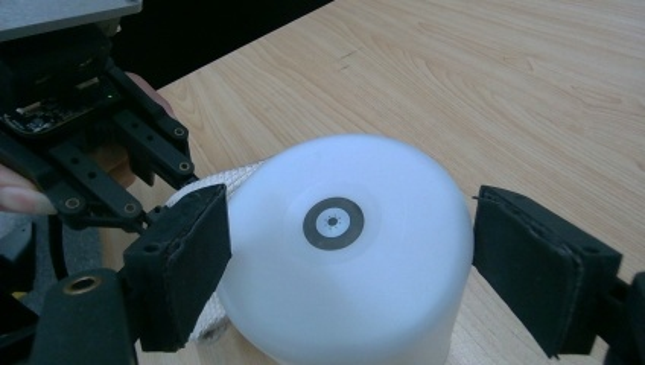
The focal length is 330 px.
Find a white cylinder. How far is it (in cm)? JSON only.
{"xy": [343, 283], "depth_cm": 7.5}
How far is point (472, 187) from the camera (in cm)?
24.0
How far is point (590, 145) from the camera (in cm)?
24.0
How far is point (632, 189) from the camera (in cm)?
21.1
